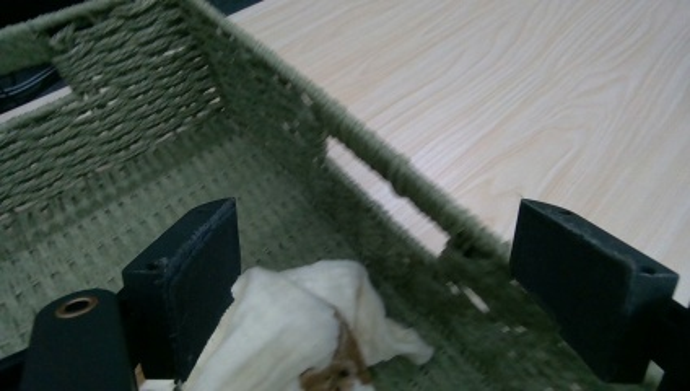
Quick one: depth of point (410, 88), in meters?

Approximately 0.338 meters.

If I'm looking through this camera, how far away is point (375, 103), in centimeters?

Looks like 32.7 centimeters.

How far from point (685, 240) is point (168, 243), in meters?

They're about 0.338 meters apart.

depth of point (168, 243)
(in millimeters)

About 70 millimeters from the camera.

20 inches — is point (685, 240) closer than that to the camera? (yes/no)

Yes

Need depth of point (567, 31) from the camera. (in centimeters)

Point (567, 31) sits about 39.4 centimeters away.

